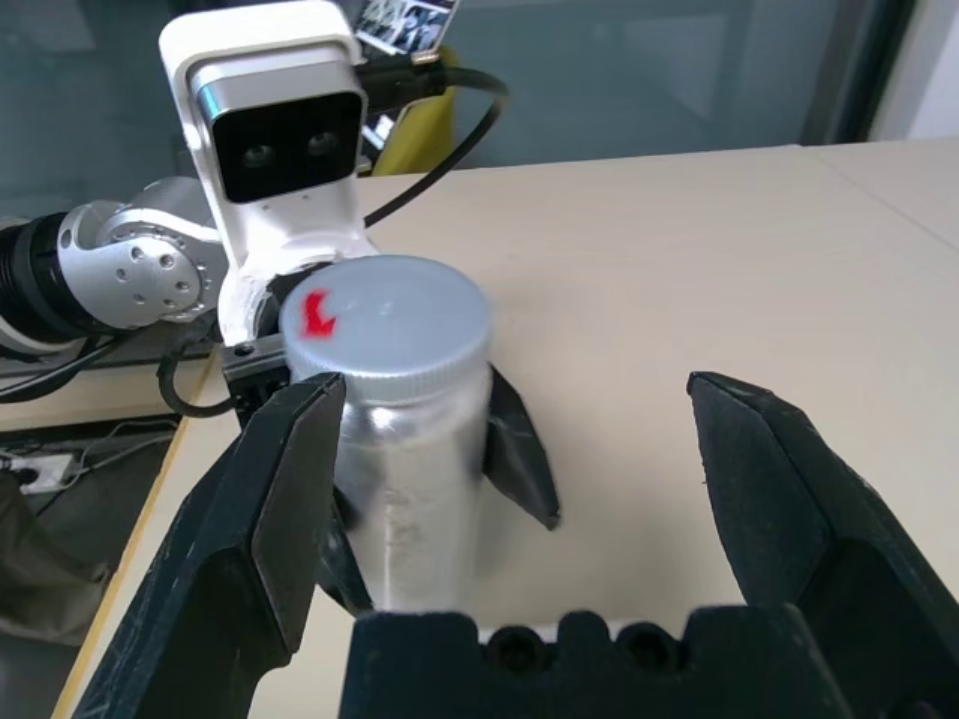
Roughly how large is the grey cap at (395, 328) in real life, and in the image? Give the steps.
Real size ~ 5.2 cm
Edges: (280, 328), (490, 328)
Apparent size = 490 - 280 = 210 px
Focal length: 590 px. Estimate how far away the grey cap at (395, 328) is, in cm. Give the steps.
Distance from the camera = focal length * real size / apparent size = 590 * 5.2 / 210 = 14.6 cm
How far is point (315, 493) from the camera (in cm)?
10.4
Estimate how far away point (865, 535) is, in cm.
7.5
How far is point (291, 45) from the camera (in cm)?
15.9
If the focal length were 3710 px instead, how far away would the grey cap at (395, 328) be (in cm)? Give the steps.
Distance from the camera = focal length * real size / apparent size = 3710 * 5.2 / 210 = 91.9 cm
